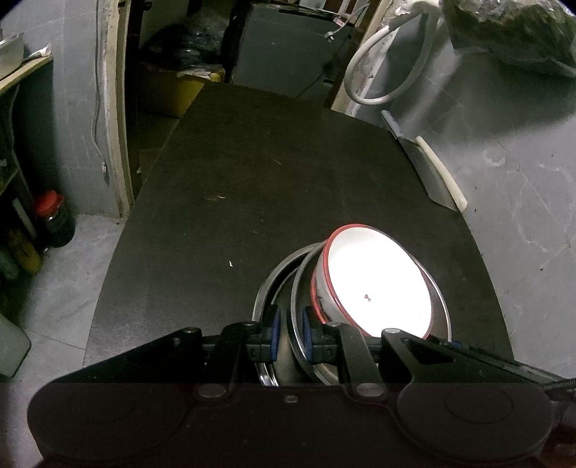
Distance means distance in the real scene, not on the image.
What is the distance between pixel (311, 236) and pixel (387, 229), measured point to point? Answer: roughly 11 cm
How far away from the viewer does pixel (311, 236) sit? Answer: roughly 28 cm
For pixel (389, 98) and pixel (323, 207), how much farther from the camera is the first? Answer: roughly 30 cm
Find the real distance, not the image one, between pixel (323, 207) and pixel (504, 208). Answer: roughly 31 cm
